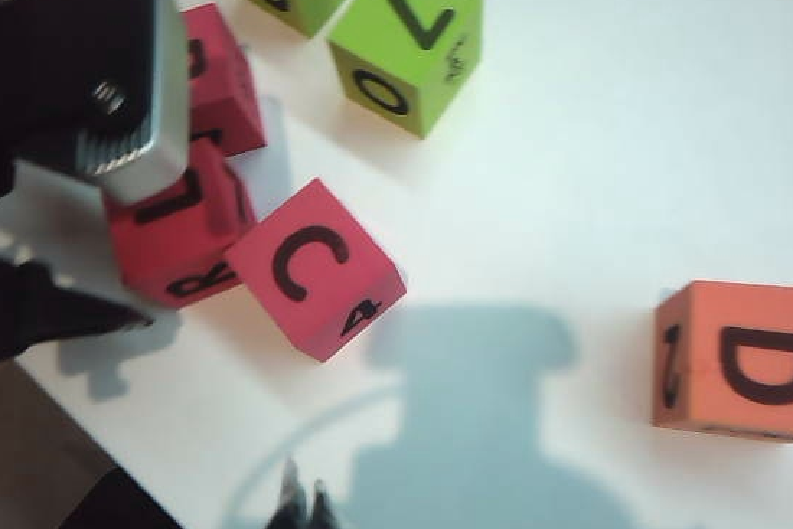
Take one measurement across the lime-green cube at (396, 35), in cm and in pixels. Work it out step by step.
Real size ≈ 6.5 cm
Endpoints: (349, 9), (467, 75)
Size in pixels = sqrt((467 - 349)^2 + (75 - 9)^2) = 135 px
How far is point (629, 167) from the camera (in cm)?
30.1
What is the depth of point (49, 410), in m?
1.128
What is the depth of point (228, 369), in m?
0.303
